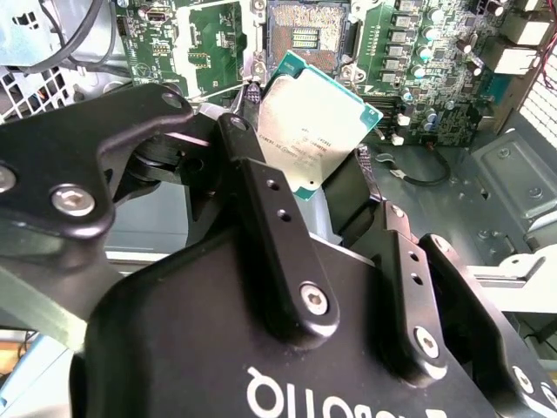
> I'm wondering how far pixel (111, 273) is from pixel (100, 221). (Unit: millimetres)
12 millimetres
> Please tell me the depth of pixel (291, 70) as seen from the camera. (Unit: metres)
0.14 metres
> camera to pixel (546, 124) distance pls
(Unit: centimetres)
23 centimetres
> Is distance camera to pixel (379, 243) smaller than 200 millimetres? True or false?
true
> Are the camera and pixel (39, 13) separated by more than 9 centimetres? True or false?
true
